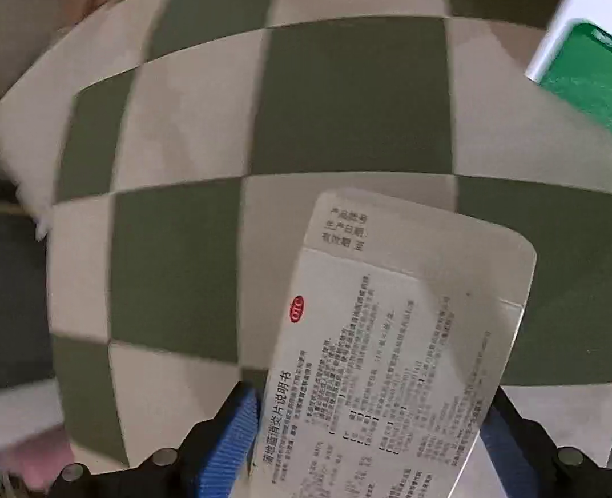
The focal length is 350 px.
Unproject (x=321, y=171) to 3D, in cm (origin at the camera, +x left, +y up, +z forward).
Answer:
(-0.4, 2.5, 11.2)

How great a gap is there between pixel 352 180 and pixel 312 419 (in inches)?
2.94

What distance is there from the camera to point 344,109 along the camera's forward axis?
11.2 cm

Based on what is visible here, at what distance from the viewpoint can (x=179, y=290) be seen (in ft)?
0.405

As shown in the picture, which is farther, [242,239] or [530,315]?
[242,239]

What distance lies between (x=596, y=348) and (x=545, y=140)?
0.072 m

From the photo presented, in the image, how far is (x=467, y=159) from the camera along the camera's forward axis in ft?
0.326

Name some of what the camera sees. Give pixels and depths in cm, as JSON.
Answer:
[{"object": "flattened white medicine carton", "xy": [392, 377], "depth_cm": 9.0}, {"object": "desk", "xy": [352, 92], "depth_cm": 11.1}]

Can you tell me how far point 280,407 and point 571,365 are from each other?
0.095 m

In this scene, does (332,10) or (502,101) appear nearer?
(502,101)

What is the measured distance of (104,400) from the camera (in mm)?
134

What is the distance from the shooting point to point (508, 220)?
0.094m

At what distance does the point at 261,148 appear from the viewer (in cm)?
12.0

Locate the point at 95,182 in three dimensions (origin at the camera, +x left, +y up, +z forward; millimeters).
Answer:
(103, 35, 145)

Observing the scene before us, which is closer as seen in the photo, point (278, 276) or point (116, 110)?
point (278, 276)

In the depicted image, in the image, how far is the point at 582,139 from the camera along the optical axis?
88 millimetres

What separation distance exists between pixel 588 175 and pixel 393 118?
0.226 feet

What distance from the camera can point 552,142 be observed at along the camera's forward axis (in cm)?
9.1
